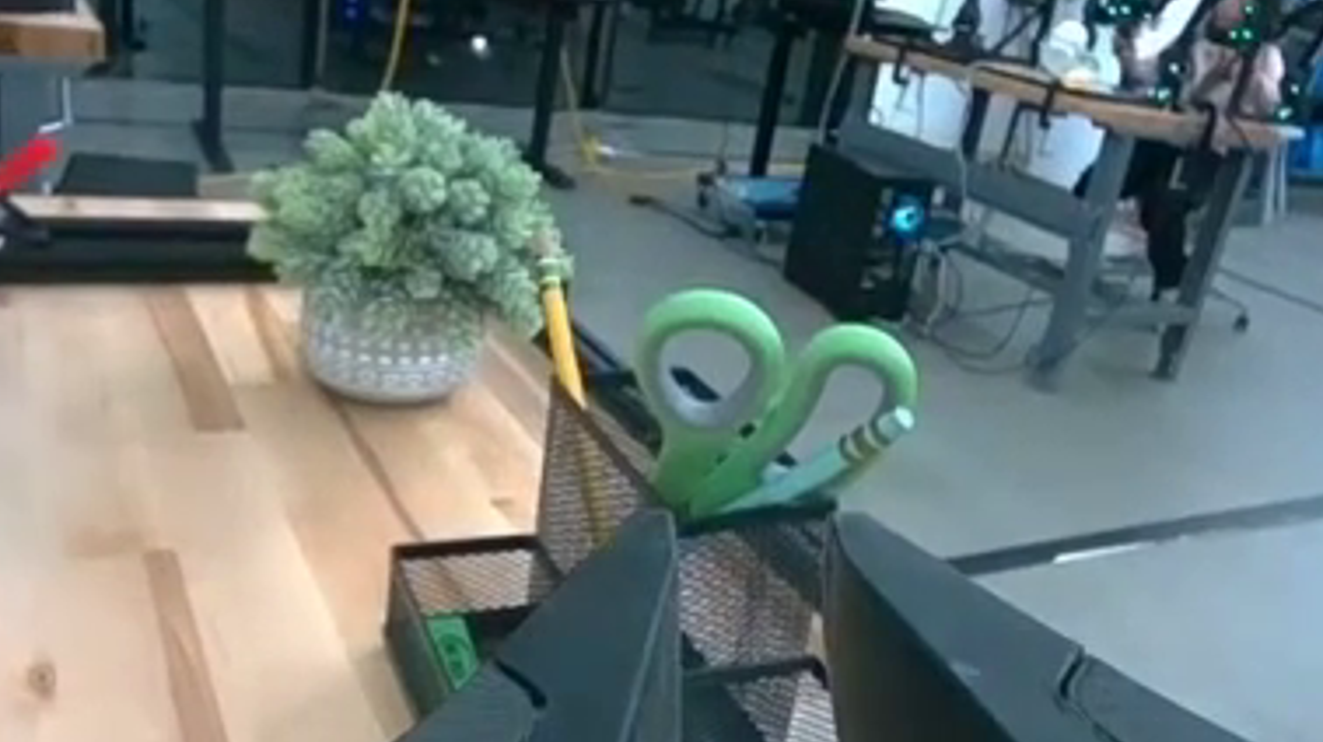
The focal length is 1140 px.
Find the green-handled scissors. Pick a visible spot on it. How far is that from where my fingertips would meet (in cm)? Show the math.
Where the fingertips would meet: pixel (780, 555), depth ~ 10.9 cm
Green-handled scissors: pixel (729, 435), depth ~ 32.2 cm
Forward = object depth - fingertip depth = 32.2 - 10.9 = 21.3 cm
Right of the fingertips ~ 0.6 cm
Down from the fingertips ~ 0.2 cm
Total distance = sqrt(forward**2 + right**2 + down**2) = sqrt(21.3**2 + 0.6**2 + 0.2**2) = 21.3 cm
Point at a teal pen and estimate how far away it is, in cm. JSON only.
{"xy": [869, 439], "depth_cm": 29.8}
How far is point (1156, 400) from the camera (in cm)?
341.5
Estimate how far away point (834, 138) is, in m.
3.702
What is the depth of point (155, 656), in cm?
36.8
